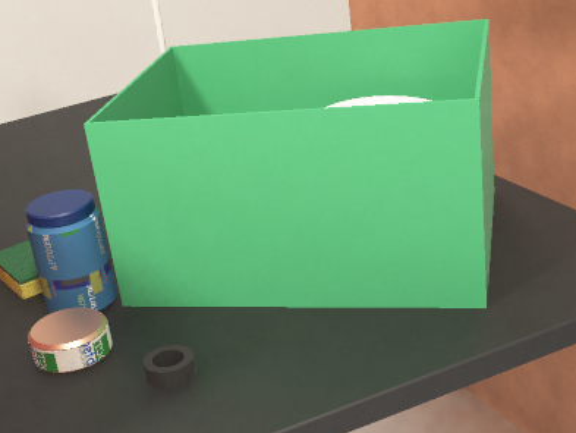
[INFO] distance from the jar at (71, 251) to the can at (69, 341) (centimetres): 11.9
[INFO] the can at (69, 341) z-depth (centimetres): 98.3
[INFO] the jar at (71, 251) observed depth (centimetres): 106.1
